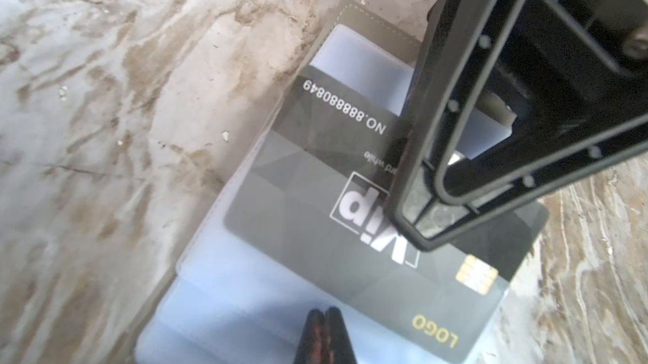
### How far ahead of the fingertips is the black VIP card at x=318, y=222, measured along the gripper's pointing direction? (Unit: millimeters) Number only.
9

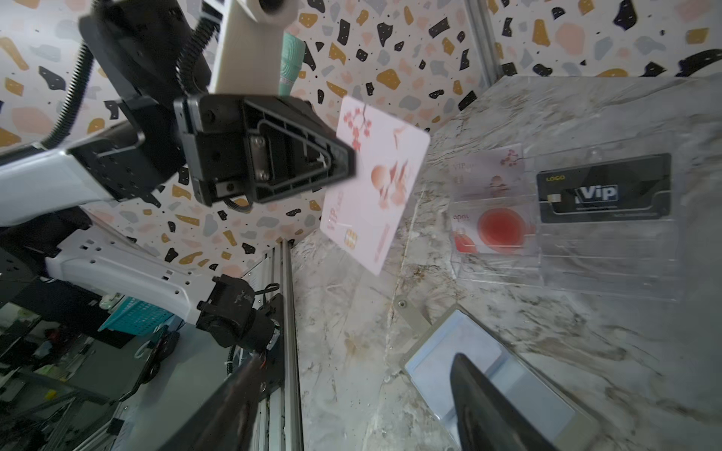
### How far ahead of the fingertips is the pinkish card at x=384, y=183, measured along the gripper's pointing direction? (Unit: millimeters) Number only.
68

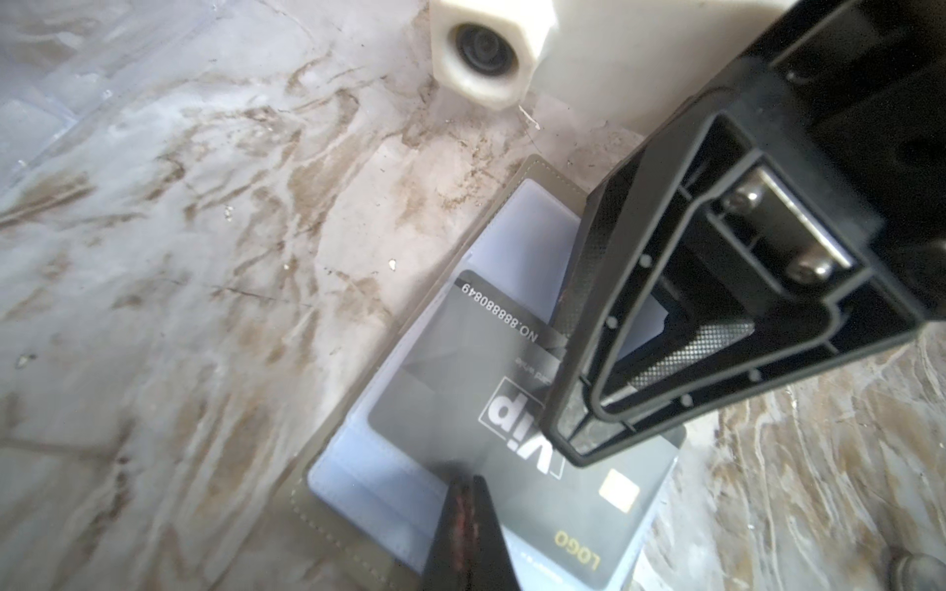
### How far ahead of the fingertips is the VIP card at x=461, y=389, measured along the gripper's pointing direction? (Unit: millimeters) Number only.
18

